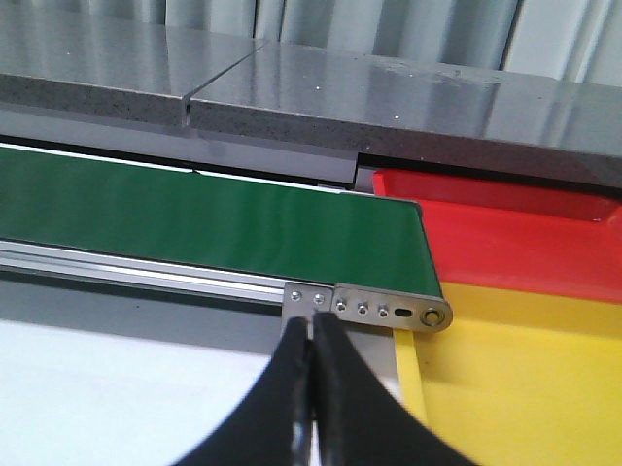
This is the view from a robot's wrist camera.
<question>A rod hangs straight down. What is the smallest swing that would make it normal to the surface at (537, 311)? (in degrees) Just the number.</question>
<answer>66</answer>
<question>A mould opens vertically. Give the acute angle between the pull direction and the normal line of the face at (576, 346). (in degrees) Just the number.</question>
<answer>7</answer>
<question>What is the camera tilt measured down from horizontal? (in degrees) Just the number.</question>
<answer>35</answer>
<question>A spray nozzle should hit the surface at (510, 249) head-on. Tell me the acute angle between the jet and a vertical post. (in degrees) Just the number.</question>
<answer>5</answer>
